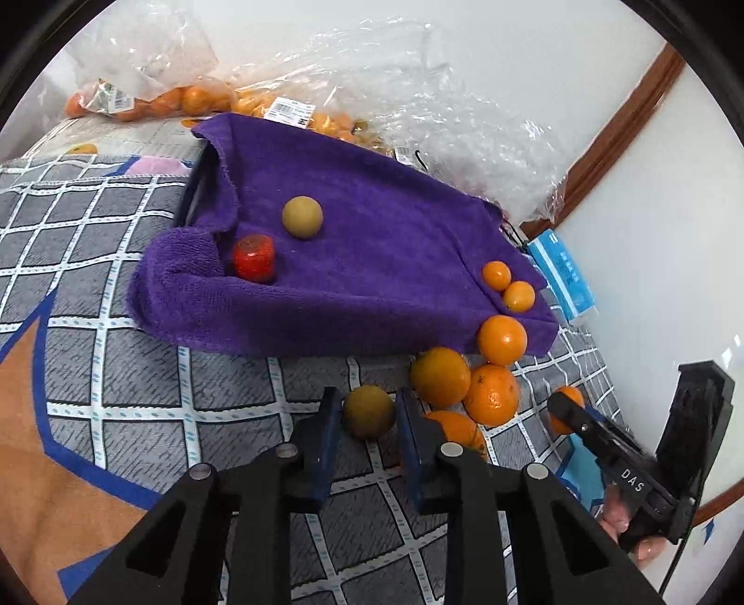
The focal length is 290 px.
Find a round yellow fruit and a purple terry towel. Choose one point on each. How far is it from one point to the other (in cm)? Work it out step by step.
Round yellow fruit: pixel (368, 414), depth ~ 11.6 cm
Purple terry towel: pixel (388, 278), depth ~ 19.9 cm
Gap in the image plane ~ 7.2 cm
Depth gap = 19.9 - 11.6 = 8.3 cm
Distance = sqrt(gap in the image plane**2 + depth gap**2) = sqrt(7.2**2 + 8.3**2) = 11.0 cm
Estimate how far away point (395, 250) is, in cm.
22.5
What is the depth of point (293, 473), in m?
0.070
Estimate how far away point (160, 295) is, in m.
0.085
